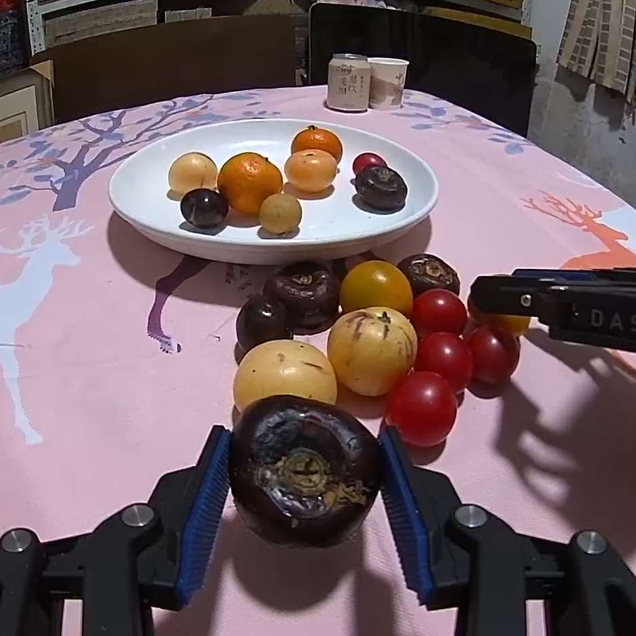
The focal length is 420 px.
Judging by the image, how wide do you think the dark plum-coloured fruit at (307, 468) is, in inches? 1.6
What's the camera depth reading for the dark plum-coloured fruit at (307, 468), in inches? 4.2
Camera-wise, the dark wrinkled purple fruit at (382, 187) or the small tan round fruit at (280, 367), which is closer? small tan round fruit
